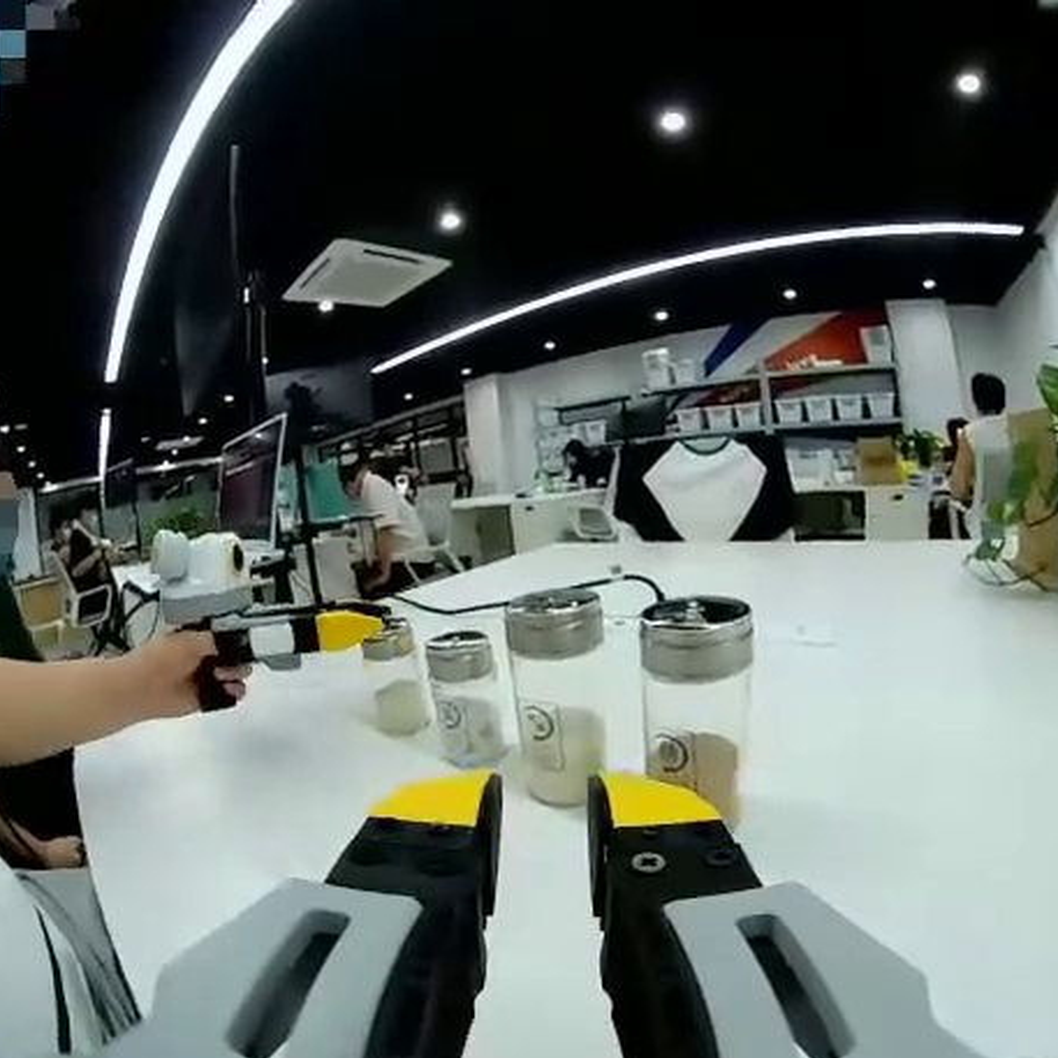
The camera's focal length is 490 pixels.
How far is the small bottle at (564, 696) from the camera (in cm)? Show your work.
True size ≈ 4.5 cm
Edges: (518, 697), (601, 696)
Apparent size = √((601 − 518)² + (697 − 696)²) = 83 px
Distance from the camera = focal length × true size ÷ apparent size = 490 × 4.5 ÷ 83 = 26.6 cm
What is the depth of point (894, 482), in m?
2.197
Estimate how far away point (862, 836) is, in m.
0.180
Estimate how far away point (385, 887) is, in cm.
6.3
